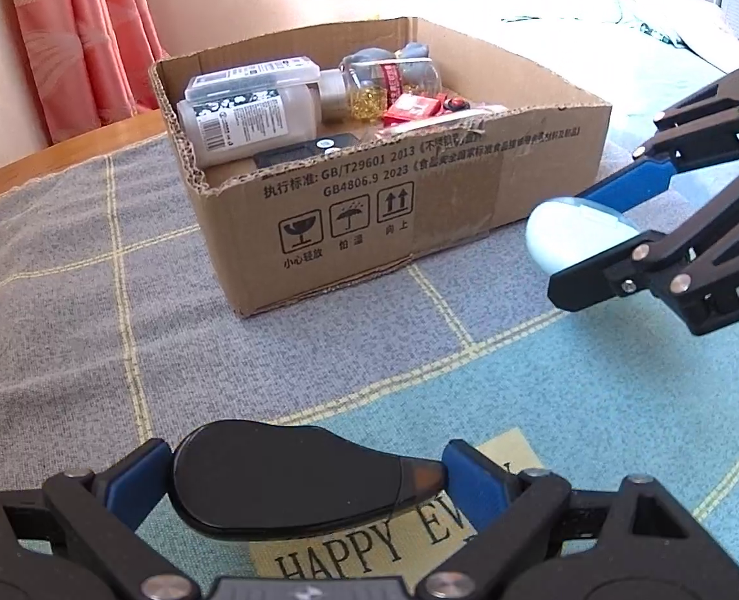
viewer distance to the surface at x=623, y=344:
0.230 m
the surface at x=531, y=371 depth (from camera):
0.218 m
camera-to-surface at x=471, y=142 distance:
0.226 m
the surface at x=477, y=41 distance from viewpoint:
0.351 m
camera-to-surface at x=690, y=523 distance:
0.069 m
